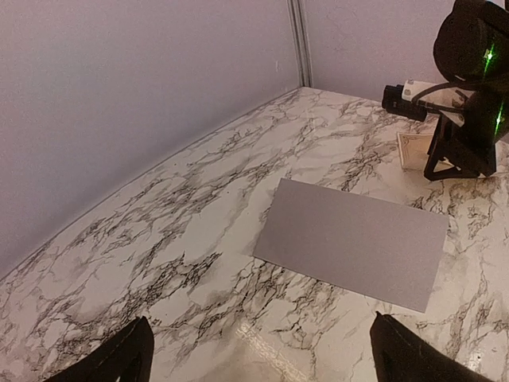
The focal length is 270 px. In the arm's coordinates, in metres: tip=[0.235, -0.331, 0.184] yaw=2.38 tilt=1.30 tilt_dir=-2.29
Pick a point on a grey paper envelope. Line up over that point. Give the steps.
Grey paper envelope: pixel (371, 247)
Where the gripper would land: below the picture
Offset right in the picture ≈ 0.102 m
Offset up in the picture ≈ 0.139 m
Picture right, in the arm's axes = (cos(yaw), sin(yaw)) = (cos(2.38), sin(2.38)) = (-0.724, 0.690)
Picture up, in the arm's axes = (-sin(yaw), cos(yaw)) = (-0.690, -0.724)
Move = offset right × picture right + offset up × picture up = 0.102 × (-0.724, 0.690) + 0.139 × (-0.690, -0.724) = (-0.170, -0.030) m
New position = tip + move = (0.235, -0.331) + (-0.170, -0.030) = (0.065, -0.361) m
Length of the move = √((-0.170)² + (-0.030)²) = 0.173 m
Lined up before the move (within 0.02 m)? 0.173 ≥ 0.02, so no
